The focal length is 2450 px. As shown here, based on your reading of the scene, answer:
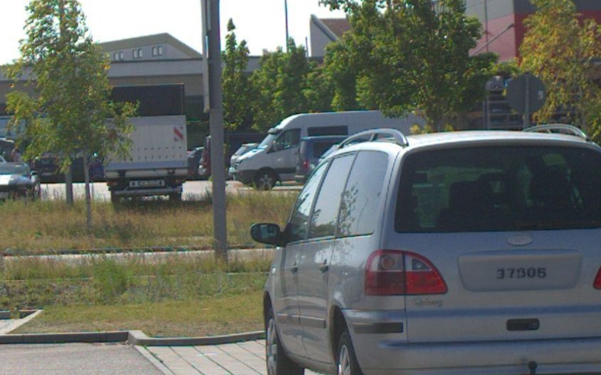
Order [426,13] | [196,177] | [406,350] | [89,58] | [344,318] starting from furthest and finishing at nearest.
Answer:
[196,177] → [89,58] → [426,13] → [344,318] → [406,350]

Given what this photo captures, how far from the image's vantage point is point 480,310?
1351 centimetres

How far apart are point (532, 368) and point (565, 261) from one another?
0.62m

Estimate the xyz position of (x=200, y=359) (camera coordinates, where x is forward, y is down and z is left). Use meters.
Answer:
(20.29, 1.42, 0.83)

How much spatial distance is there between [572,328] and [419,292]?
0.86 meters

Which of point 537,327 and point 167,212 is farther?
point 167,212

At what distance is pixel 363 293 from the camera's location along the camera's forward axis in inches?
553

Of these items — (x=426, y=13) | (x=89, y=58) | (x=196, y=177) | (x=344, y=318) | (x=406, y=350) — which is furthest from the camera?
(x=196, y=177)

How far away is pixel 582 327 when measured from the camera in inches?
534

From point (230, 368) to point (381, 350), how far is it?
5.74 metres

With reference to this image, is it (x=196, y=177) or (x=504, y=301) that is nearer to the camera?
(x=504, y=301)

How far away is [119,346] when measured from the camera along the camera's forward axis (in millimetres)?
21709

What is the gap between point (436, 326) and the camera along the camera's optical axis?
1345 centimetres

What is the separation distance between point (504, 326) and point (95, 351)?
8.35 meters

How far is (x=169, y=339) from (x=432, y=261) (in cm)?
856

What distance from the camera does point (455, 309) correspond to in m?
13.5

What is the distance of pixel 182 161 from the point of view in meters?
67.5

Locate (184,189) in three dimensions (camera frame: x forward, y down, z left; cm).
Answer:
(6787, 6, 321)

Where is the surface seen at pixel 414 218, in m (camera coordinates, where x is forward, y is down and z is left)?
(13.61, 0.17, -0.63)

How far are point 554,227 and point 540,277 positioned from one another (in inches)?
11.4

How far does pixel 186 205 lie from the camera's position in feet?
221

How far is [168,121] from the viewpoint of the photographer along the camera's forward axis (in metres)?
67.6

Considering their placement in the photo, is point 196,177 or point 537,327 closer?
point 537,327
